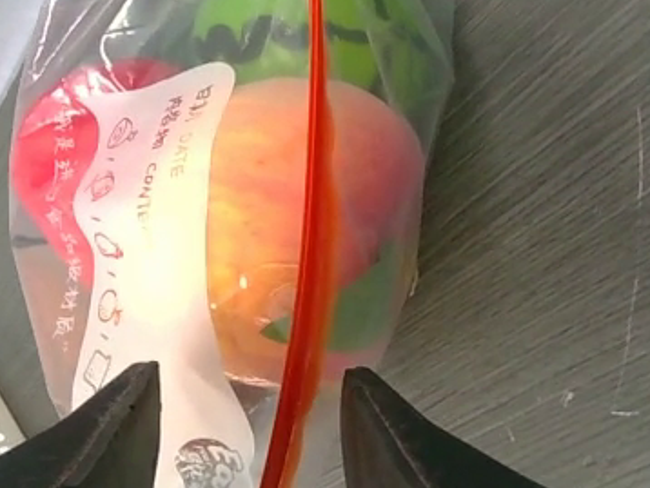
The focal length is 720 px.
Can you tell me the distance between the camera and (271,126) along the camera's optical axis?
0.16m

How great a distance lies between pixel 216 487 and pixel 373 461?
70mm

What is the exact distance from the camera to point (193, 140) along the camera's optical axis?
0.17 metres

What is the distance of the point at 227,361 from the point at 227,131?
0.05 m

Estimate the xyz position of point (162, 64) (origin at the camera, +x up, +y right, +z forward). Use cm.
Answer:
(4.9, -4.4, 19.5)

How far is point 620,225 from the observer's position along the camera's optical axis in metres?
0.24

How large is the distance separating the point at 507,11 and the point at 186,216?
16.0 cm

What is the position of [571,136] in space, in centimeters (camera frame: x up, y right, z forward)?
(3.5, 8.1, 24.8)

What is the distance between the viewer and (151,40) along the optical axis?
0.650ft

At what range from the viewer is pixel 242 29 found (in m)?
0.18

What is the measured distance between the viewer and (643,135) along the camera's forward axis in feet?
0.76

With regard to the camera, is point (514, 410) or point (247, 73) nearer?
point (247, 73)

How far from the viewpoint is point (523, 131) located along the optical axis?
0.850ft

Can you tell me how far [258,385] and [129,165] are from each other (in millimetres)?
68

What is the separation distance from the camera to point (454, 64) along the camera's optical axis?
278 millimetres

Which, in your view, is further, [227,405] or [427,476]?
[227,405]

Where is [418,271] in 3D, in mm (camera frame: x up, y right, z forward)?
(-11, 36, 286)

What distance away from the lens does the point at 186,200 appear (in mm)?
163

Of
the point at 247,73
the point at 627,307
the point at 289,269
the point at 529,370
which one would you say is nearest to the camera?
the point at 289,269

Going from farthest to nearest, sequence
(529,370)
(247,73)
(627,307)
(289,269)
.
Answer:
1. (529,370)
2. (627,307)
3. (247,73)
4. (289,269)

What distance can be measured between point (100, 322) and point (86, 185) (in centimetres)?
3.8

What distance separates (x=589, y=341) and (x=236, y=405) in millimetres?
135

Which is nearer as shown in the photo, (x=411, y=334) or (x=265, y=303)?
(x=265, y=303)
